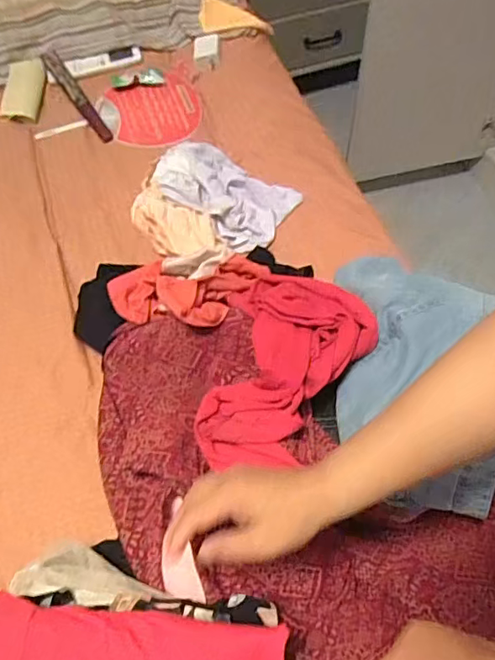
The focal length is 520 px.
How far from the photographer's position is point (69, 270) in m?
0.89

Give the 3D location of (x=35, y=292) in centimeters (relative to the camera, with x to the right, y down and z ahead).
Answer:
(-34.3, -5.7, 85.5)

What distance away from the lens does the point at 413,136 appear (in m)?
1.55

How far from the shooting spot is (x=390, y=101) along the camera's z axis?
4.896ft

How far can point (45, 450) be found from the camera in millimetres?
701

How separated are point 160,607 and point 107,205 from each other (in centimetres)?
72.8

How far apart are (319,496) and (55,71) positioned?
1122mm

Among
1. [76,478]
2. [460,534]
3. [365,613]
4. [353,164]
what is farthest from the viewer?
[353,164]

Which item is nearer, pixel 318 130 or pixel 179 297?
pixel 179 297

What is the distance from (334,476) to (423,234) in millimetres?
1388

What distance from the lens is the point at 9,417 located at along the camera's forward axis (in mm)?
726

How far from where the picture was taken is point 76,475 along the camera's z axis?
2.222 ft

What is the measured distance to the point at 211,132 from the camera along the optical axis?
1.05 metres

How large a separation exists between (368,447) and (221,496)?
0.12 meters

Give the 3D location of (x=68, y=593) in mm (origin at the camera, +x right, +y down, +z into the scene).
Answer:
(-167, 246, 462)

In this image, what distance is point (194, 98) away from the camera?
1121 mm

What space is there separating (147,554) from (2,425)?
1.109 feet

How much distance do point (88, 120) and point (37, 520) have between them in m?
0.78

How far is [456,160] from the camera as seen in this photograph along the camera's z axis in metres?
1.60

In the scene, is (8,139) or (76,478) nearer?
(76,478)

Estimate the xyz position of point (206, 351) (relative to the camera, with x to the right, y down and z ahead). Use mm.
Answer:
(-50, 29, 632)

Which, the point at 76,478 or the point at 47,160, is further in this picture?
the point at 47,160

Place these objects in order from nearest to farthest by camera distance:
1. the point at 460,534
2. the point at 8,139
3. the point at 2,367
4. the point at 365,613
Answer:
the point at 365,613, the point at 460,534, the point at 2,367, the point at 8,139
